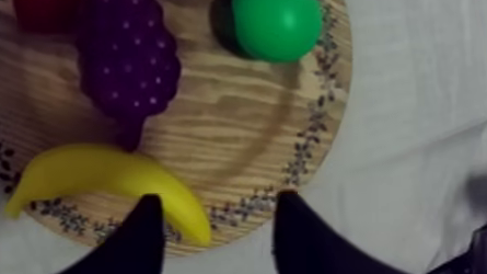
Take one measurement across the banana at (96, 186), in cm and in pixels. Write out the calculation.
Real size ≈ 13.3 cm
Endpoints: (22, 175), (200, 202)
Apparent size = √((200 - 22)² + (202 - 175)²) = 180 px
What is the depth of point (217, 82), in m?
0.340
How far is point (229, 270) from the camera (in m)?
0.363
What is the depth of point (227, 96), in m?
0.343
